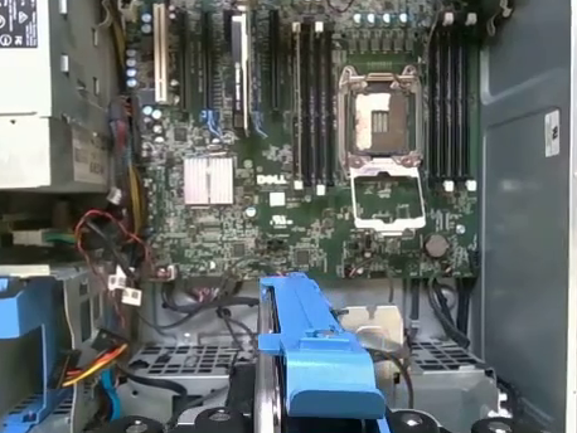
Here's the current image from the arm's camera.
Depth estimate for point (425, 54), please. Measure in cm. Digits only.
47.8
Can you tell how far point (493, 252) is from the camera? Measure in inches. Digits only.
18.1
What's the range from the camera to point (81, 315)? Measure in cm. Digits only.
34.8
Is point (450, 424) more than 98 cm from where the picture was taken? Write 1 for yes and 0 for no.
0
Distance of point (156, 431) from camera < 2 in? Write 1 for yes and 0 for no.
0
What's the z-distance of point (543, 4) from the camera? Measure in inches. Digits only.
14.6
